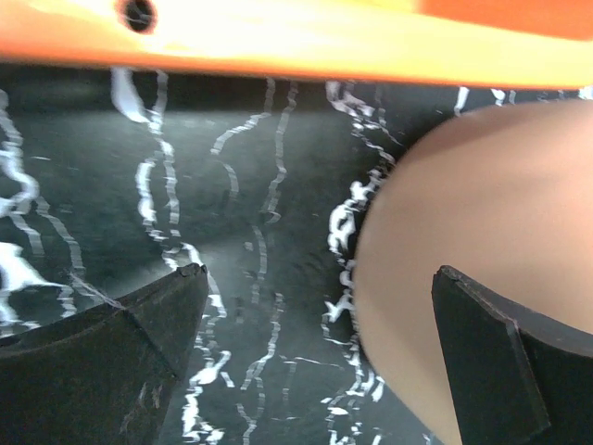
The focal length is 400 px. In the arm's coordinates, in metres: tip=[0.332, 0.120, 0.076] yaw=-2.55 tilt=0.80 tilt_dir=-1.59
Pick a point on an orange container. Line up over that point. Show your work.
Orange container: at (515, 44)
Spot straight below the gripper: (254, 234)
Error right in the image ≈ 0.046 m
Error up in the image ≈ 0.077 m
Image right, in the arm's axes = (cos(yaw), sin(yaw)) = (cos(-2.55), sin(-2.55)) = (-0.830, -0.558)
Image up, in the arm's axes = (-sin(yaw), cos(yaw)) = (0.558, -0.830)
Move = error right · image right + error up · image up = 0.046 · (-0.830, -0.558) + 0.077 · (0.558, -0.830) = (0.005, -0.090) m
New position = tip + move = (0.332, 0.120) + (0.005, -0.090) = (0.337, 0.030) m
Distance to move = √(0.005² + (-0.090)²) = 0.090 m
Lined up before the move (within 0.02 m)? 0.090 ≥ 0.02, so no
